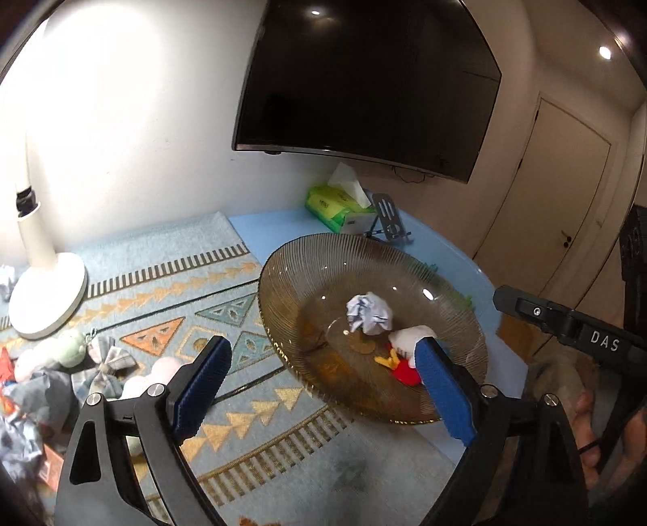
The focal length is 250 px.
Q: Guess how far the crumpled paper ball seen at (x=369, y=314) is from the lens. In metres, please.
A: 0.263
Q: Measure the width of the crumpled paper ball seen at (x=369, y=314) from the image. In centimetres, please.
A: 5.0
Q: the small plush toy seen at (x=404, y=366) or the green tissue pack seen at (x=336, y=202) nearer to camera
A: small plush toy
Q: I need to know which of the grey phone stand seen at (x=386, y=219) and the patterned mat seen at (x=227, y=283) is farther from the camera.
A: grey phone stand
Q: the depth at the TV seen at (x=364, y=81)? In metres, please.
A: 0.302
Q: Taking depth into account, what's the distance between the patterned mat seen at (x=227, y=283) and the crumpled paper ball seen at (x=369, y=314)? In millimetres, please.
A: 180
